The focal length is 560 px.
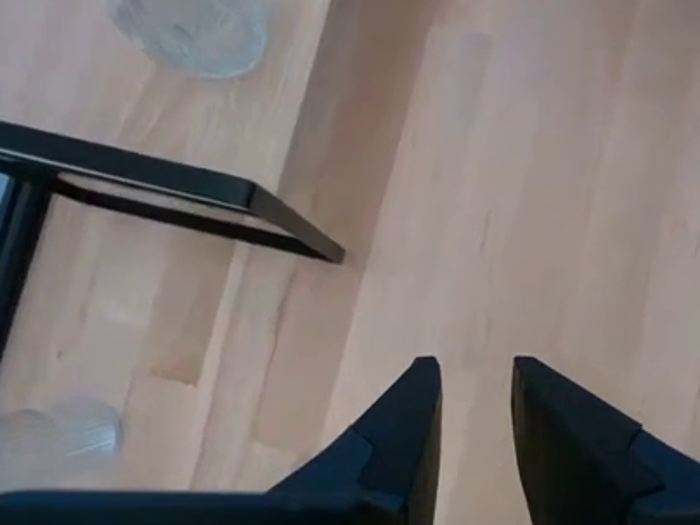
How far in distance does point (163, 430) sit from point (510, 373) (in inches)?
9.51

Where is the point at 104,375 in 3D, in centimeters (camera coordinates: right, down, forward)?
(-17.1, 8.0, 41.5)

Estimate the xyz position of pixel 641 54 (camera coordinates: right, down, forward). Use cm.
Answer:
(20.4, -14.6, 37.3)

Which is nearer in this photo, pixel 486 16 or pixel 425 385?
pixel 425 385

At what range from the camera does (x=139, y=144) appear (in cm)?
26.6

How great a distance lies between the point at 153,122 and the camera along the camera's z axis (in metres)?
0.27

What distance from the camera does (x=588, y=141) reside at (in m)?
0.37

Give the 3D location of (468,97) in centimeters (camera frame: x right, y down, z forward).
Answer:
(8.4, -11.6, 39.3)

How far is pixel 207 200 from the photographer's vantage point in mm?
226

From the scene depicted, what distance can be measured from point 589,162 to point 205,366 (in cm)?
30.2

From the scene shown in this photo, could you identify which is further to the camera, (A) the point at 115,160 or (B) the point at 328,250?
(B) the point at 328,250

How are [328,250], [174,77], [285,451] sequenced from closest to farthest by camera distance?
[174,77] → [328,250] → [285,451]

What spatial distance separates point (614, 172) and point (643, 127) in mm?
38

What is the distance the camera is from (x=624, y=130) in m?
0.37

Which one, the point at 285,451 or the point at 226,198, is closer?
the point at 226,198

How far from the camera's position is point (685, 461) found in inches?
2.37

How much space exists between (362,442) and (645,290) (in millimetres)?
345

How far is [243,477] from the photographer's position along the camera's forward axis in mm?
388

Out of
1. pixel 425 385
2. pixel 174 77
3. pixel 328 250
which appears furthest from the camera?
pixel 328 250

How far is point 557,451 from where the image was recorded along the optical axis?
0.07m

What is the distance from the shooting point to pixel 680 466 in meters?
0.06

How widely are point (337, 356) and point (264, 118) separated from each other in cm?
18.4

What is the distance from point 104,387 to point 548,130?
35.9cm
